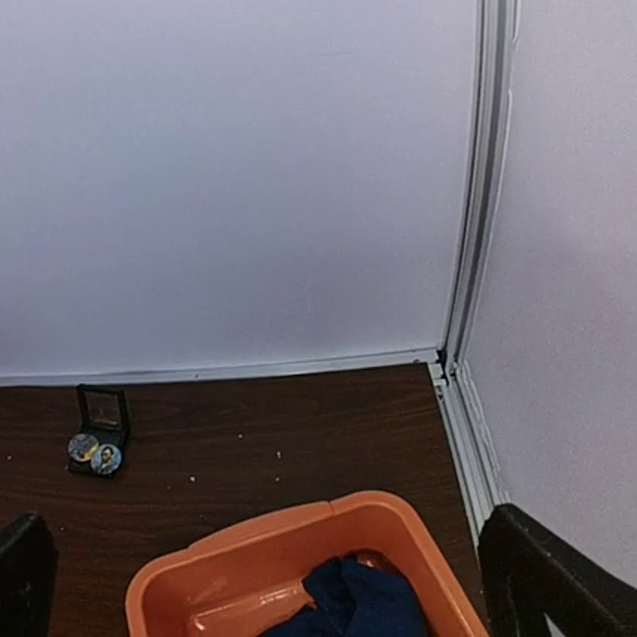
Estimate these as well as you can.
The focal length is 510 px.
### how far is the hand from the orange tub at (231,585) at the finger tips
(in mm) Tell me briefly.
442 mm, roughly.

